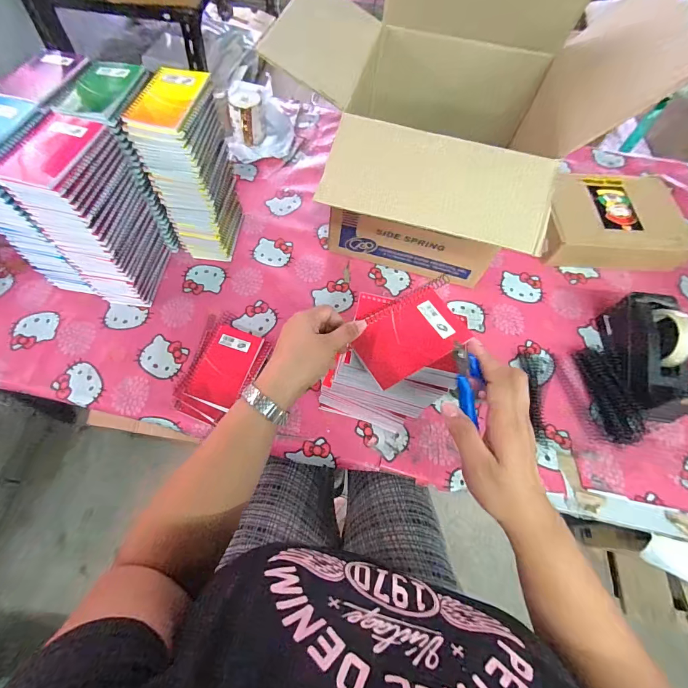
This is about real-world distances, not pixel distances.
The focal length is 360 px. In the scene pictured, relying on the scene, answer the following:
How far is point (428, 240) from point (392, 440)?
0.36 m

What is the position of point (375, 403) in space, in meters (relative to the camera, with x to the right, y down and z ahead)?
(0.041, 0.085, 0.537)

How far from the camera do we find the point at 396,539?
0.54 metres

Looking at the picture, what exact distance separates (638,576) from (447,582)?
93.4 centimetres

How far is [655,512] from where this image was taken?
0.60 m

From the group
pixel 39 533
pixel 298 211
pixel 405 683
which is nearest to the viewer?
pixel 405 683

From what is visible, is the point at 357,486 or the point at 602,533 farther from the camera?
the point at 602,533

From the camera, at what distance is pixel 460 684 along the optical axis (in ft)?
0.78

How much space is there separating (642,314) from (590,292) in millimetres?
145

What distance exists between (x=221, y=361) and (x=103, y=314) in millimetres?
272

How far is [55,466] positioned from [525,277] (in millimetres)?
1437

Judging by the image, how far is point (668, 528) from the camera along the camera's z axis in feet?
1.93

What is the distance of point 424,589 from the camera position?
30.6 cm

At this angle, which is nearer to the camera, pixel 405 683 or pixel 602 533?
pixel 405 683

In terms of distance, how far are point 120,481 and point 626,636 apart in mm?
1280

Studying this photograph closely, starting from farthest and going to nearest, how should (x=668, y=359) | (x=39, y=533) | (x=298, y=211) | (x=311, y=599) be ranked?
(x=39, y=533) > (x=298, y=211) > (x=668, y=359) > (x=311, y=599)

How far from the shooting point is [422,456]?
0.58 m

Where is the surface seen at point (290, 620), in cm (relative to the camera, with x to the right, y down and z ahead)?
(-3.6, 17.6, 23.6)

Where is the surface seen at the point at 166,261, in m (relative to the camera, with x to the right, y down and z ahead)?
(-0.358, -0.167, 0.694)

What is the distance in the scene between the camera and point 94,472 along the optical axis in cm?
112.5

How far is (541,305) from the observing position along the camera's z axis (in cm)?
75.0

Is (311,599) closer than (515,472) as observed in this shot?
Yes

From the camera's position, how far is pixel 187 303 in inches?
26.24
